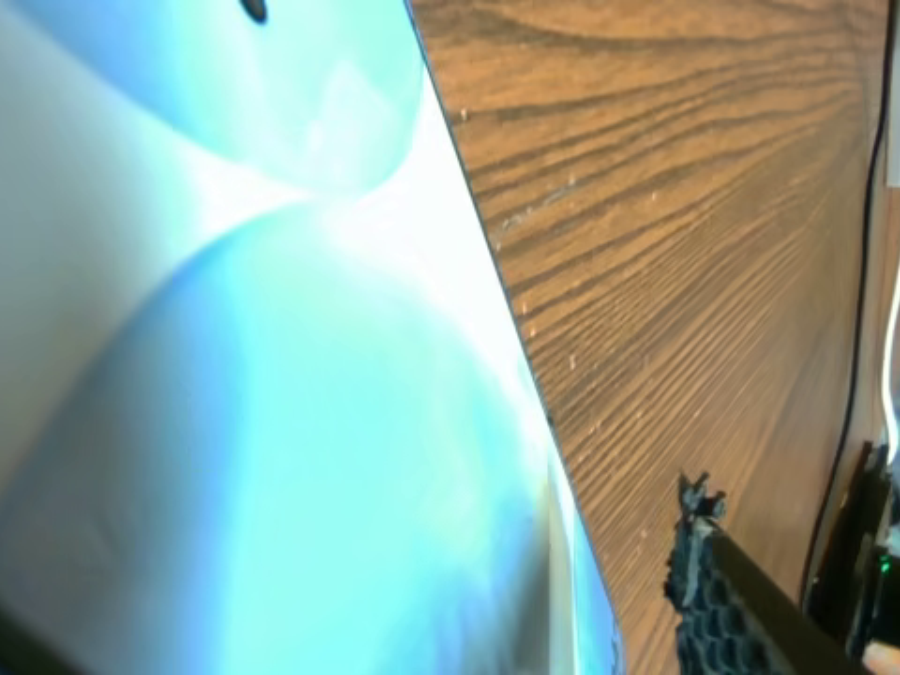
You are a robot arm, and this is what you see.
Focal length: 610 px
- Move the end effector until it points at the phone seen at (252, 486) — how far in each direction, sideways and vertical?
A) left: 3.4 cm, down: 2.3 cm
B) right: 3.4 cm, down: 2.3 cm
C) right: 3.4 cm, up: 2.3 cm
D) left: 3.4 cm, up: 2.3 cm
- D) left: 3.4 cm, up: 2.3 cm
